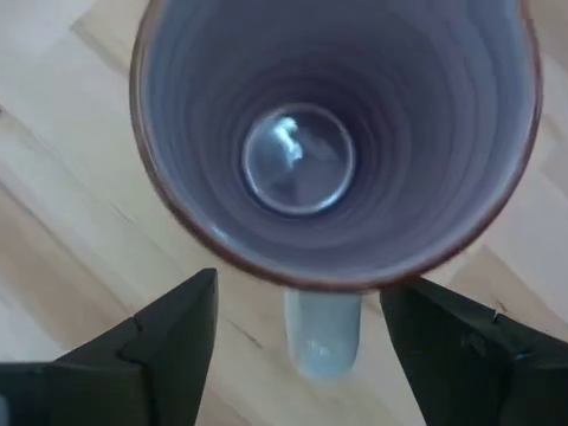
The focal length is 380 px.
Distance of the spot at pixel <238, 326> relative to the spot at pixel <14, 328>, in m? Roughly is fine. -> 0.11 metres
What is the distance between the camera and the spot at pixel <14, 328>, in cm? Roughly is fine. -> 18 centimetres
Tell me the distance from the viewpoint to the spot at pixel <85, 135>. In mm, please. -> 179 millimetres
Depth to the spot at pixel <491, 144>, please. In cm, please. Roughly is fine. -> 9 centimetres
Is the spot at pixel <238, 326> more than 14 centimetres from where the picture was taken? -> yes
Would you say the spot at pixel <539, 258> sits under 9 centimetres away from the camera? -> no
